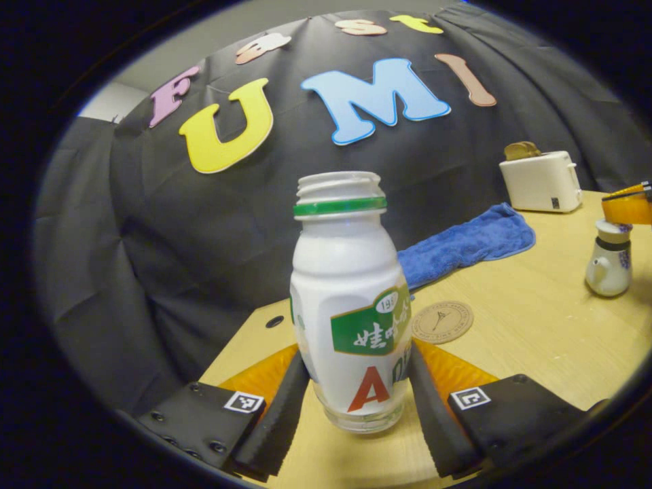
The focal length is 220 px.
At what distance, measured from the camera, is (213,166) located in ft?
1.74

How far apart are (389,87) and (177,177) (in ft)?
2.29

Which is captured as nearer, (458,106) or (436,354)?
(436,354)

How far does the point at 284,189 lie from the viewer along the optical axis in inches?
20.56

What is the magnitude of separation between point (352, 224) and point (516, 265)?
0.31 meters

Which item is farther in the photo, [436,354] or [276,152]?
[276,152]

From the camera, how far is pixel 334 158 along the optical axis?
1.614ft

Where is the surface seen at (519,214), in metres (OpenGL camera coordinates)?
(0.414, 0.079, -0.328)

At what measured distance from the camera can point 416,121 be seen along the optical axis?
0.44 meters

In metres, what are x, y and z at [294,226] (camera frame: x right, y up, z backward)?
(-0.079, 0.051, -0.536)

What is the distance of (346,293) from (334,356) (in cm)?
3.3

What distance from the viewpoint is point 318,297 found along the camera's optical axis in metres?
0.08

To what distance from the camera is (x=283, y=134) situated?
1.622 feet

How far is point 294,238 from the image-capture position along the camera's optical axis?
54.2cm

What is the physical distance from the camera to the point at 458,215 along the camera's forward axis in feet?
1.57

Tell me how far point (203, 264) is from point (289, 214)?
0.33 meters

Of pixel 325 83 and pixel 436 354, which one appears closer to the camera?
pixel 436 354

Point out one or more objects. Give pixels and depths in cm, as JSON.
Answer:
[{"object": "coaster", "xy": [441, 321], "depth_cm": 21.7}]
